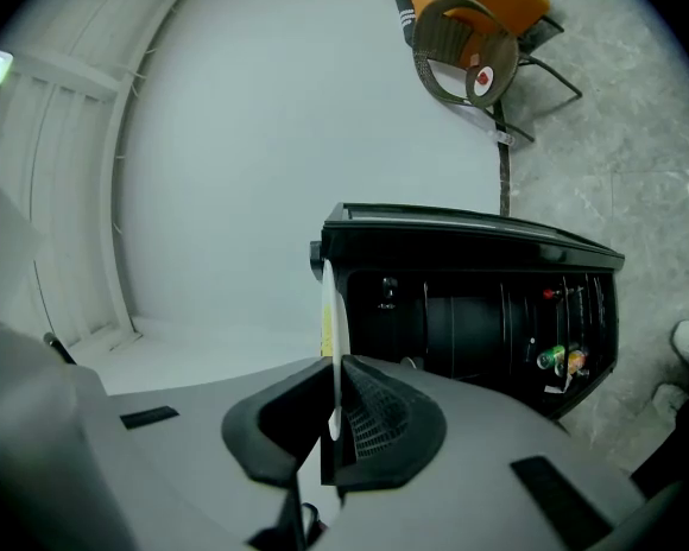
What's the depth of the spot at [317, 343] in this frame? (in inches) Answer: Its depth is about 37.5 in.
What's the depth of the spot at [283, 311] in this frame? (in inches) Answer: Its depth is about 35.8 in.
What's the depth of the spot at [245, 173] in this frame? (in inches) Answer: Its depth is about 28.9 in.
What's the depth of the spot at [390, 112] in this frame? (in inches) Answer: Its depth is about 26.0 in.
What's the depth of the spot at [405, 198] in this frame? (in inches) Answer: Its depth is about 30.3 in.
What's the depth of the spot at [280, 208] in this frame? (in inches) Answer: Its depth is about 30.7 in.
